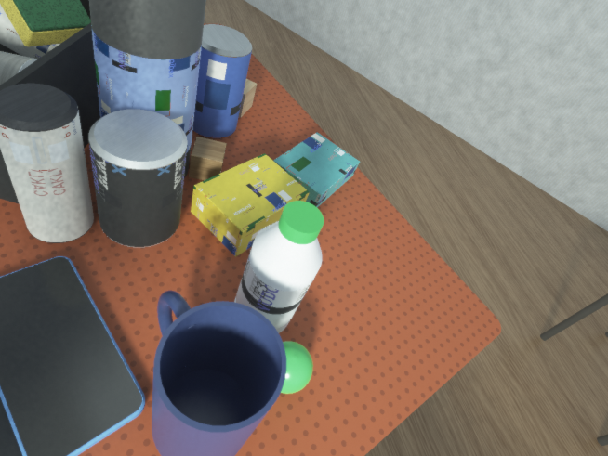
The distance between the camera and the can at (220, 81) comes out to four hundred forty-one millimetres.
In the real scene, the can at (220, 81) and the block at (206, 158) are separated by ninety-one millimetres, point to point.
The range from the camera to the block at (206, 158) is four hundred thirty-one millimetres.
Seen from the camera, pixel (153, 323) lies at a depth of three hundred thirty-seven millimetres.
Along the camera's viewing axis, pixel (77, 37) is three hundred fifty-nine millimetres out.
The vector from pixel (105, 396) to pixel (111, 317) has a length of sixty-six millimetres.
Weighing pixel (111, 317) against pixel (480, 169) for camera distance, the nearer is pixel (111, 317).
